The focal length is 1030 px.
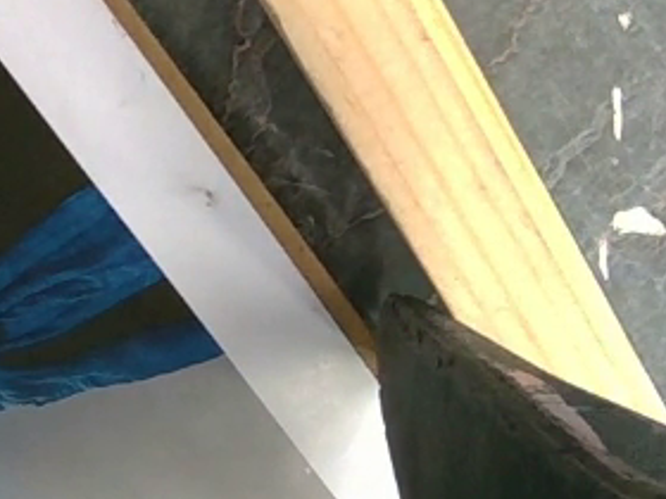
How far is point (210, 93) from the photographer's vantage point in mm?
143

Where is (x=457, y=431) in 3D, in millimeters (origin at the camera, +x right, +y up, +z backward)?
(13, -20, -122)

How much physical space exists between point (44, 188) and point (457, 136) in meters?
0.056

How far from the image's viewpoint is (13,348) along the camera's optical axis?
0.146 meters

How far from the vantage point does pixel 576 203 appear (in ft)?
0.522

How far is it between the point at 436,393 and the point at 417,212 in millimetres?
28

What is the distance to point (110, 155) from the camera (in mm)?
138

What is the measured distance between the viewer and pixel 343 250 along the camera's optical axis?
6.09 inches

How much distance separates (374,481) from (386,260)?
0.035 m

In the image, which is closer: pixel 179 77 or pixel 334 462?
pixel 179 77

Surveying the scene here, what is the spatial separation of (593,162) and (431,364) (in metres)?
0.045

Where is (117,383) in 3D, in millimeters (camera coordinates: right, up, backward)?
(-32, -20, -151)

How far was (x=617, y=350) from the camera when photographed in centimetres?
16.6

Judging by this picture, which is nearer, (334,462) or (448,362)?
(448,362)

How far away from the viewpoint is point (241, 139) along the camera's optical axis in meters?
0.146

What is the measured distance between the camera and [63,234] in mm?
141

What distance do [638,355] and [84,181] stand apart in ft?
0.291

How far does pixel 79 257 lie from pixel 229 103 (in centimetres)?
3.0

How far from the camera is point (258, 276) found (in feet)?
0.484

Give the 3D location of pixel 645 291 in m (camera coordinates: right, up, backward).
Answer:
(0.045, -0.006, -0.167)
